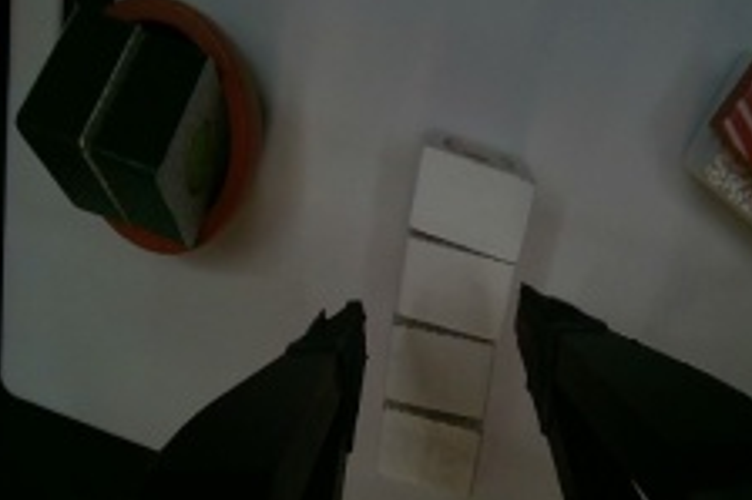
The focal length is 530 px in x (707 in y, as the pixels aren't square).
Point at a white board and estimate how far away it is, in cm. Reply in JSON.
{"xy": [622, 246], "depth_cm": 20.3}
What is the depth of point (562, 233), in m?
0.205
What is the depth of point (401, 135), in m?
0.207
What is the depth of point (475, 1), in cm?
19.4
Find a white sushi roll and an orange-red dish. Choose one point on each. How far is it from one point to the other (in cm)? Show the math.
White sushi roll: pixel (458, 283), depth ≈ 18.1 cm
Orange-red dish: pixel (243, 125), depth ≈ 18.4 cm
Gap in the image plane ≈ 8.5 cm
Depth gap = 18.4 - 18.1 = 0.3 cm
Distance = √(gap in the image plane² + depth gap²) = √(8.5² + 0.3²) = 8.5 cm
